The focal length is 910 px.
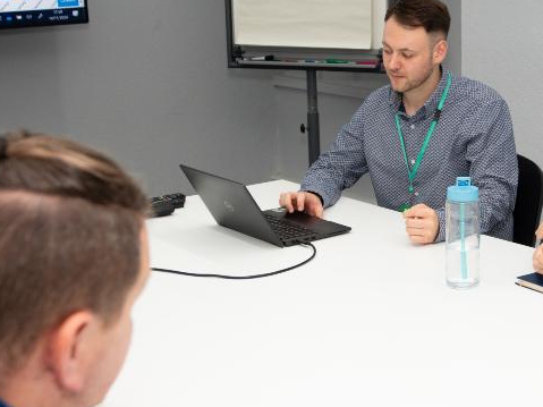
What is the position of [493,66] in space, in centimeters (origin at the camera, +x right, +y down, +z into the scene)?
(85, -53, 344)

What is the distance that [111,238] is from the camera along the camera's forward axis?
2.55ft

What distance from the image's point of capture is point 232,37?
407 cm

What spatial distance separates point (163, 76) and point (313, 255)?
2.71 meters

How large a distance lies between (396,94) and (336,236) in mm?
635

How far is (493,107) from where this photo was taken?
2.59m

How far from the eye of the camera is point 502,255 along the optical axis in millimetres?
2116

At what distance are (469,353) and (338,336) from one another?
9.8 inches

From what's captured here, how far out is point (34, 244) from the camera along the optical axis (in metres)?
0.73

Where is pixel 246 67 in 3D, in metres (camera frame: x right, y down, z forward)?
(-0.11, -0.60, 4.02)

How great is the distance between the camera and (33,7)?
3835mm

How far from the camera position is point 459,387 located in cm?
146

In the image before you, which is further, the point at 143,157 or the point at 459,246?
the point at 143,157

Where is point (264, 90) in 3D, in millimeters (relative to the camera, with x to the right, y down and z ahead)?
(-37, -627, 5035)

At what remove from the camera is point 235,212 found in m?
2.36

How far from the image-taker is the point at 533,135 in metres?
3.35

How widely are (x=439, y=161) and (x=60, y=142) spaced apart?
197cm

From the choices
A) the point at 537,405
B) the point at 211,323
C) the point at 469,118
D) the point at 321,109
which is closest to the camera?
the point at 537,405

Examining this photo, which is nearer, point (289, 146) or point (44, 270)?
point (44, 270)

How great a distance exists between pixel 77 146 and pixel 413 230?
1474 millimetres

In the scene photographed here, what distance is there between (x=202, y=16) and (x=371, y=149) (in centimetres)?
217

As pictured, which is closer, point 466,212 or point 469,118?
point 466,212

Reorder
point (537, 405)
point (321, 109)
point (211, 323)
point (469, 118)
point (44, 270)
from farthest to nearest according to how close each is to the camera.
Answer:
point (321, 109) > point (469, 118) > point (211, 323) > point (537, 405) > point (44, 270)
